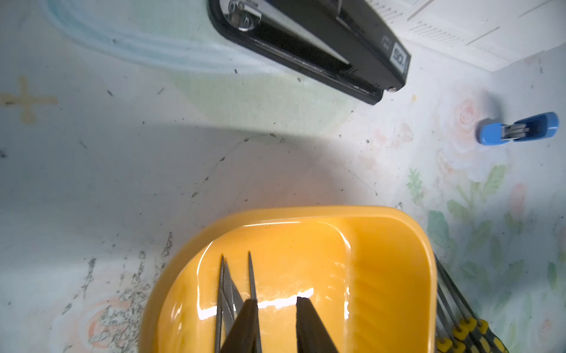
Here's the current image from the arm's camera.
What is the distance between pixel (434,198) and pixel (346,315), measured point to point?
[1] 15 centimeters [2] 29 centimeters

1

If you measured from the camera, would pixel (434,198) or pixel (346,315) be closer?
[1] pixel (346,315) [2] pixel (434,198)

1

which one is more distant pixel (260,274) or pixel (489,101)
[1] pixel (489,101) [2] pixel (260,274)

1

depth from camera for pixel (138,314)
[1] 5 centimeters [2] 13 centimeters [3] 3 centimeters [4] 8 centimeters

2

Tell me how far it is between pixel (260,274) and pixel (76,192).
[1] 13 centimeters [2] 47 centimeters [3] 25 centimeters

1

depth of pixel (164,228)
[1] 13 centimeters [2] 2 centimeters [3] 7 centimeters [4] 4 centimeters

1

What distance is pixel (76,192) from the camera at?
[1] 23 centimeters [2] 12 centimeters

2

Let me check the distance from pixel (138,314) to pixel (164,228).
[1] 10 centimeters [2] 2 centimeters [3] 3 centimeters [4] 6 centimeters

4

